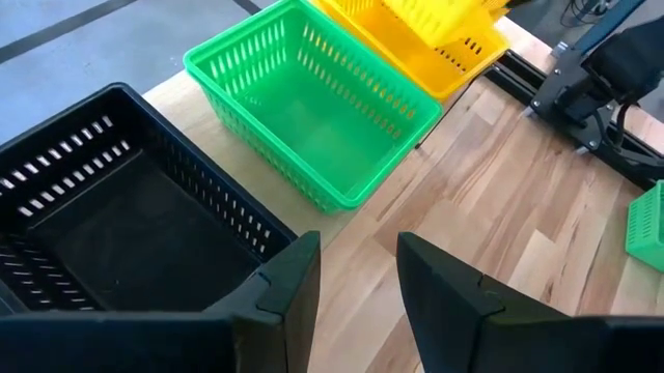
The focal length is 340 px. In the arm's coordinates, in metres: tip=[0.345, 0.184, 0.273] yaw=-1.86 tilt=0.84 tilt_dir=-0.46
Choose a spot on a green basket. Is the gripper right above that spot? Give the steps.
Green basket: at (333, 115)
Where the gripper would land: (296, 327)
Gap right in the image ≈ 0.012 m
Gap up in the image ≈ 0.160 m
Image right, in the arm's axes = (cos(yaw), sin(yaw)) = (cos(-1.86), sin(-1.86)) = (-0.285, -0.958)
Image up, in the arm's axes = (-sin(yaw), cos(yaw)) = (0.958, -0.285)
Move = gap right × image right + gap up × image up = 0.012 × (-0.285, -0.958) + 0.160 × (0.958, -0.285) = (0.150, -0.057) m
New position = tip + move = (0.345, 0.184) + (0.150, -0.057) = (0.495, 0.127) m
Length of the move = √(0.150² + (-0.057)²) = 0.160 m
Lined up (within 0.02 m)? 0.160 ≥ 0.02, so no
